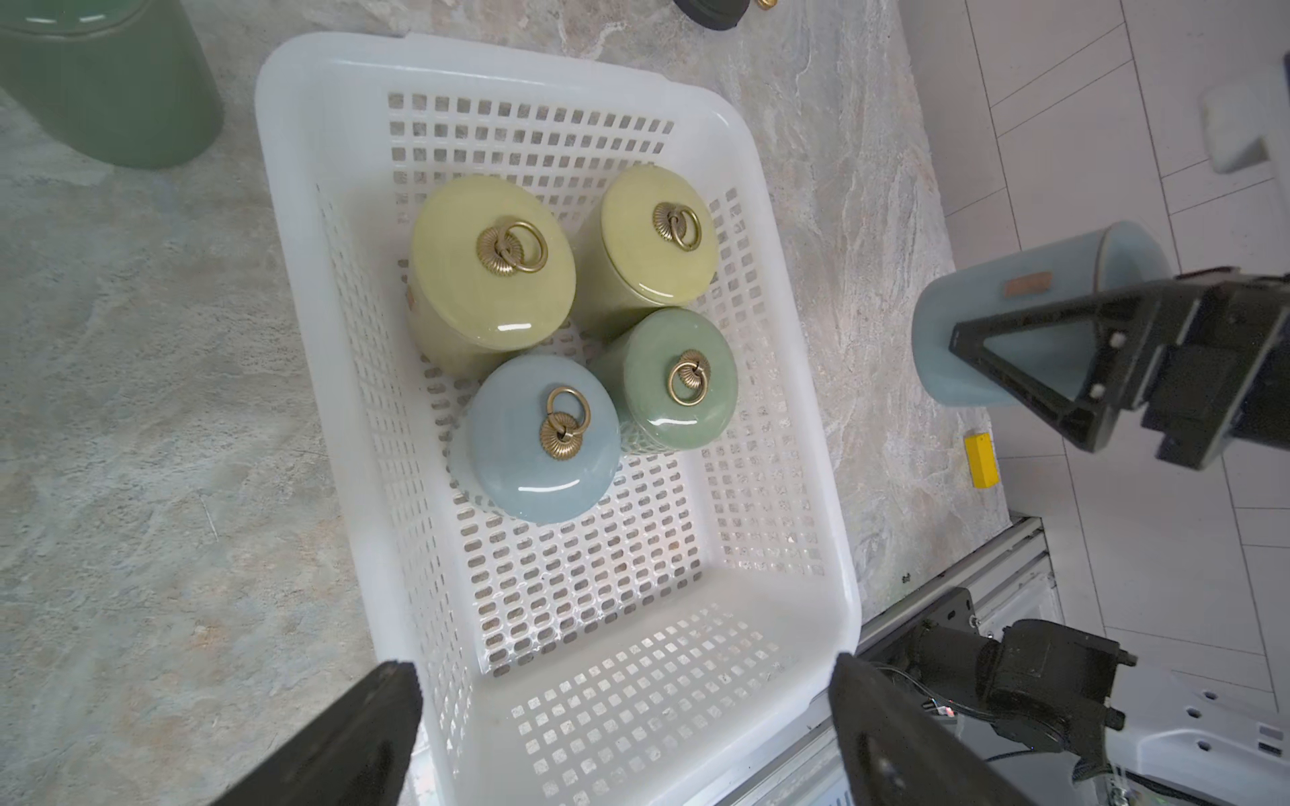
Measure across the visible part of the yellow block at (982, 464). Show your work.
Actual size ≈ 6.4 cm
Edge pixels: (976, 434), (987, 487)
Size in the image = sqrt((987 - 976)^2 + (487 - 434)^2) = 54 px
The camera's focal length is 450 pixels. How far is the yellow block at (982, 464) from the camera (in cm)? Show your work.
Depth = focal length * actual size / size in the image = 450 * 6.4 / 54 = 53.3 cm
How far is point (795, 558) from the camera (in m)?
0.315
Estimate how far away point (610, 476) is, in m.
0.236
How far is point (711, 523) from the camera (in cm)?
36.4
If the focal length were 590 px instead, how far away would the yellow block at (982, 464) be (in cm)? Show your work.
Depth = focal length * actual size / size in the image = 590 * 6.4 / 54 = 69.9 cm
